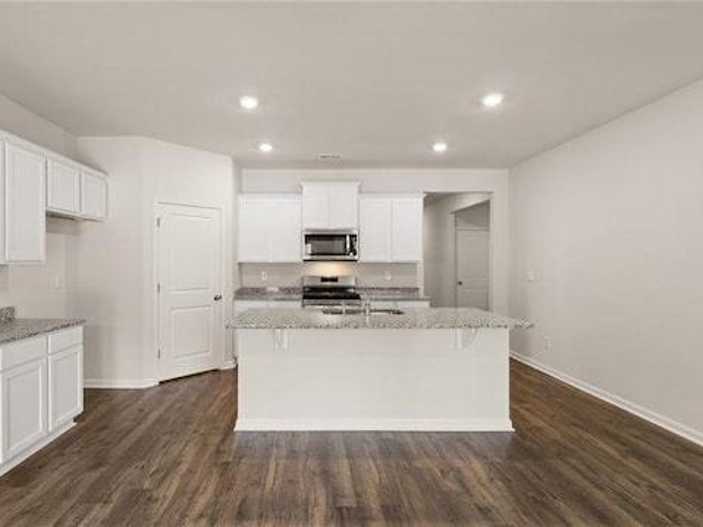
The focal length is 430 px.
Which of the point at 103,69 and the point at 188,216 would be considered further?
the point at 188,216

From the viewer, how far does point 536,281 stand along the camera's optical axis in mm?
5715

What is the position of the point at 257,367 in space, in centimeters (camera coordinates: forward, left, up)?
(350, 79, -87)

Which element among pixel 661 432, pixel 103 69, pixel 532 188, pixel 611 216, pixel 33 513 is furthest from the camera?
pixel 532 188

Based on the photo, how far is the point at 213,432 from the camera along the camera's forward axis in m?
3.37

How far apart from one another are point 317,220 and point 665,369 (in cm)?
389

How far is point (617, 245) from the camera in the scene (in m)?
4.35

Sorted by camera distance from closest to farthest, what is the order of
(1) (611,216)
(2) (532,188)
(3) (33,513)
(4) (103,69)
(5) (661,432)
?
(3) (33,513), (4) (103,69), (5) (661,432), (1) (611,216), (2) (532,188)

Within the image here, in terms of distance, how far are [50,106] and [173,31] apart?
1.98m

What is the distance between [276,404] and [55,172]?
274 cm

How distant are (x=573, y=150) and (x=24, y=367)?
554 centimetres

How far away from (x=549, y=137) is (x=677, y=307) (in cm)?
214

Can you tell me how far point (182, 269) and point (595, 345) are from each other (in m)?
4.53

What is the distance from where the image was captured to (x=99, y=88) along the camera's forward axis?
3188 mm

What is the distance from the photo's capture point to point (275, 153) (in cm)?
522

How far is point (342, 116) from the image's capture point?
3966 millimetres

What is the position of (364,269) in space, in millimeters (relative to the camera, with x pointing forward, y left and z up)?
(6313, -168, -87)

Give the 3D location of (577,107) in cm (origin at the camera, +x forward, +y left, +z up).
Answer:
(399, -196, 137)

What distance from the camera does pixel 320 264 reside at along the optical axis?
6220mm

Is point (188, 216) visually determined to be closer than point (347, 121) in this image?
No

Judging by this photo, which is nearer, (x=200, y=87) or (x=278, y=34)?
(x=278, y=34)

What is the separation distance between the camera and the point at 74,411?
3.25 m

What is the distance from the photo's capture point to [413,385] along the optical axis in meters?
3.61
